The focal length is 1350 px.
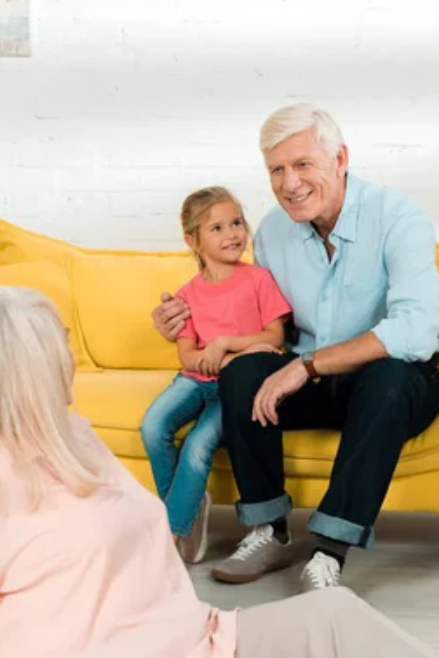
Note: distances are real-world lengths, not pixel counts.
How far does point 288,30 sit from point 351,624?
9.62ft

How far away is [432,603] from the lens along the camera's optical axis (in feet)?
9.57

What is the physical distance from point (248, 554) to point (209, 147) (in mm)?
1781

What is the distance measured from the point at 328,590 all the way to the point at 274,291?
4.67 feet

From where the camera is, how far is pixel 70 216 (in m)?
4.47

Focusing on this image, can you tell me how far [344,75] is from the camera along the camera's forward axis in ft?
14.4

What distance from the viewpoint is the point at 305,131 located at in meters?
3.01

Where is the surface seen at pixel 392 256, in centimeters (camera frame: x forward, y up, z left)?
(305, 16, -39)

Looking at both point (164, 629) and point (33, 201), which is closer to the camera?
point (164, 629)

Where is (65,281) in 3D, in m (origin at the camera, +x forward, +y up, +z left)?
(3.73, 0.13, 0.43)

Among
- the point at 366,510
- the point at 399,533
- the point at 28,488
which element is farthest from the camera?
the point at 399,533

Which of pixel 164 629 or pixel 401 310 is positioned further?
pixel 401 310

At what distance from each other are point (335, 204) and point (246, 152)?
1.37 m

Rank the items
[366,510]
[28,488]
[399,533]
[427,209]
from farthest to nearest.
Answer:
[427,209] > [399,533] > [366,510] > [28,488]

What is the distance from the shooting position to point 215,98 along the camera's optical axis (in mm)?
4410

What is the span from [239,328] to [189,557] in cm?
56

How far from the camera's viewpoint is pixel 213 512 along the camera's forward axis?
12.7 ft

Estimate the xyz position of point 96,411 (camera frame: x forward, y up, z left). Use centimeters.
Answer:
(326, -20, 30)

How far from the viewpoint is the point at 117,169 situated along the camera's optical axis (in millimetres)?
4450

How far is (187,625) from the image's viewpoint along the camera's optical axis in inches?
69.3

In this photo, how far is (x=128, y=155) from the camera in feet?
14.6

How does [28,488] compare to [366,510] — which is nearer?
[28,488]

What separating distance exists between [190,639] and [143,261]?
6.86ft
